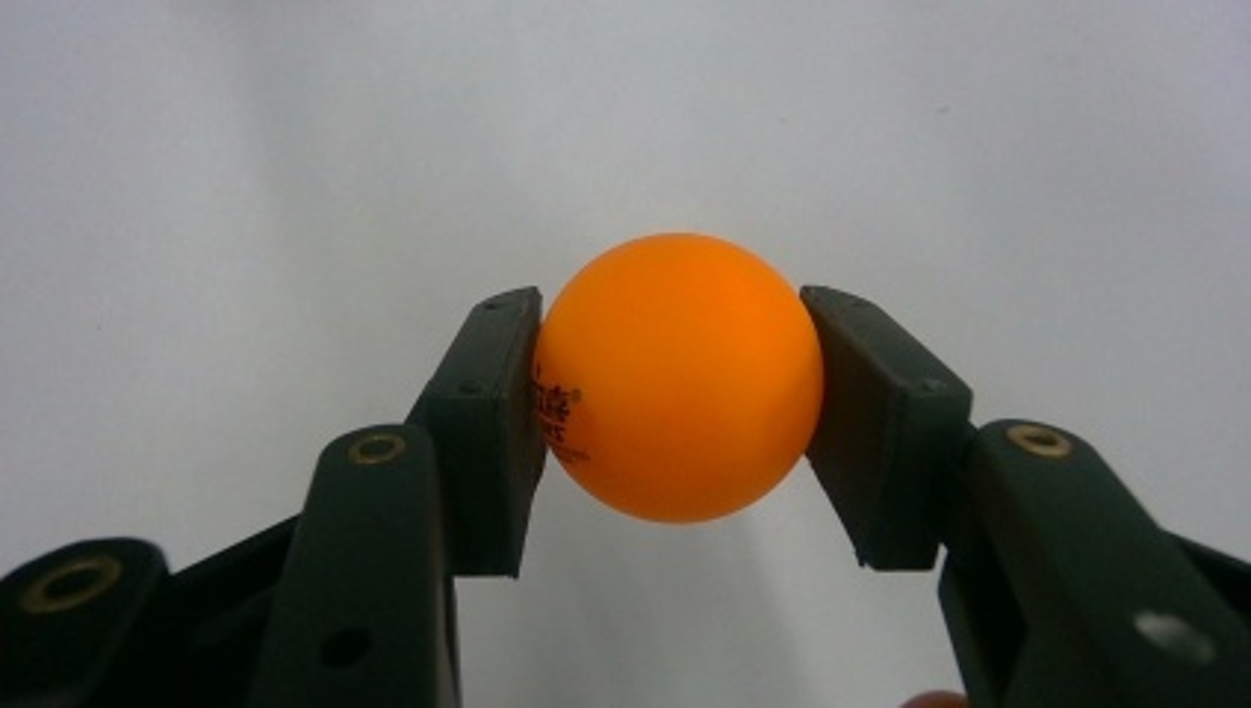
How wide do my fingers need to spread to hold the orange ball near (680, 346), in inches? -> 1.6 in
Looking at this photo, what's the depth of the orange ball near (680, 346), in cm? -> 8.5 cm
